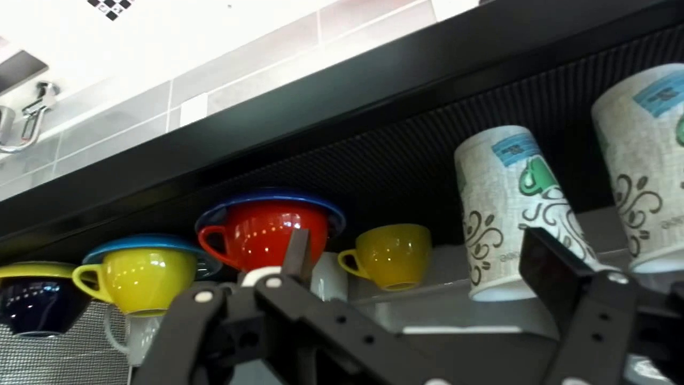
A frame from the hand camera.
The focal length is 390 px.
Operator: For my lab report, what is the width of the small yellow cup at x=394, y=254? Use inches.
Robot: around 3.0 inches
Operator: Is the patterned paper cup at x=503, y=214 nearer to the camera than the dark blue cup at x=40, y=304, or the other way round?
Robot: the patterned paper cup
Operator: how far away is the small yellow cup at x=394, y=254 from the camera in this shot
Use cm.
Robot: around 44.4 centimeters
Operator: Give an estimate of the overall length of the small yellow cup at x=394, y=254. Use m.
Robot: around 0.112 meters
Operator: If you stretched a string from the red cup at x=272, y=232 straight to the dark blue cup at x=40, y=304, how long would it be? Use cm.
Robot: around 31.2 centimeters
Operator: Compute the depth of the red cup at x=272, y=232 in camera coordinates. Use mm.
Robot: around 323 millimeters
